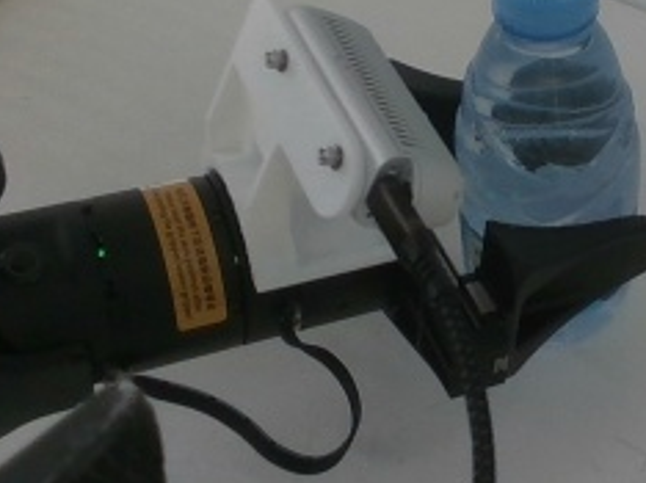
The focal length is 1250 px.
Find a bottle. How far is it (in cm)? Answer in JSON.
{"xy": [547, 153], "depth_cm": 39.3}
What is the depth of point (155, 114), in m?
0.570
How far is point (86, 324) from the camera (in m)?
0.343
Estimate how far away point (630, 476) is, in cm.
45.4
